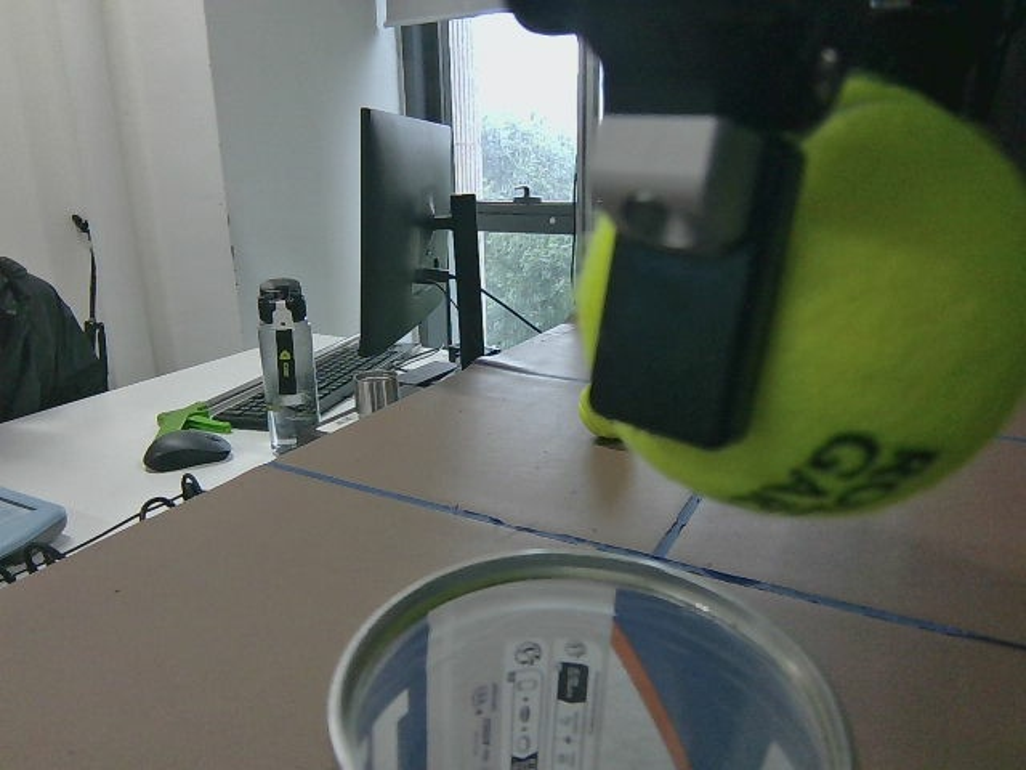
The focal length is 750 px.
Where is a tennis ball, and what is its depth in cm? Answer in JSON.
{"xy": [892, 372], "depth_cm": 14.9}
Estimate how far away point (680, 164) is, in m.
0.134
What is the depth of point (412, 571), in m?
0.541
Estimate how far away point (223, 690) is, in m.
0.422
